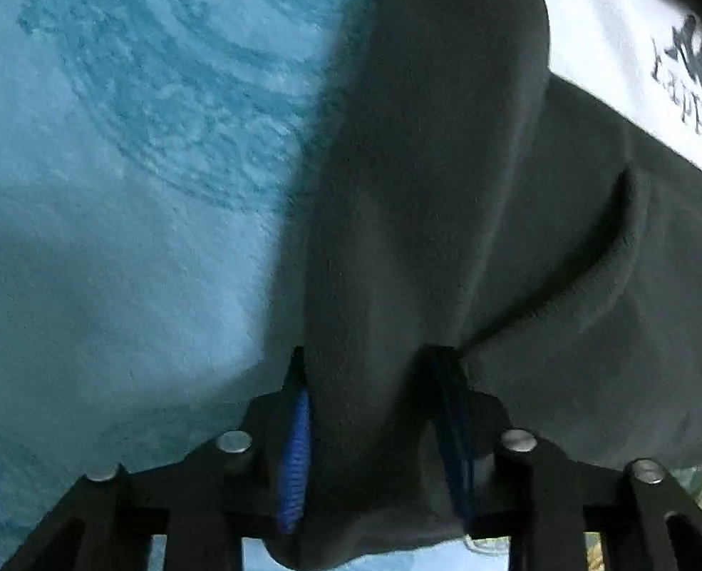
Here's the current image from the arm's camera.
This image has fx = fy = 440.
Input: Pixel 200,461 — depth? [mm]
Output: about 73 mm
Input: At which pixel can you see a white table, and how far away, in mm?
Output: I'd need a view that shows the white table, and this one doesn't.
